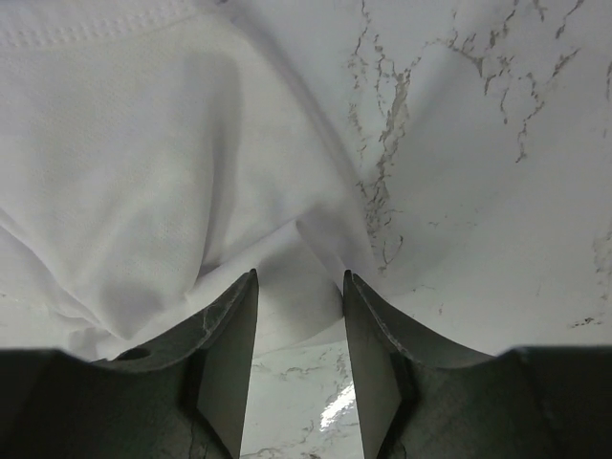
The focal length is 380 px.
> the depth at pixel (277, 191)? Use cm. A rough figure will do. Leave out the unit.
16
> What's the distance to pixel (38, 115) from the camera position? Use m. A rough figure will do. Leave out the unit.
0.13
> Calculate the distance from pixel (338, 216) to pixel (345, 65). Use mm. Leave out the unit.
59
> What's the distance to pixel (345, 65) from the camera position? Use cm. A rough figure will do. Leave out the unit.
14
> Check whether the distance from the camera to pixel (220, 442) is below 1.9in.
no
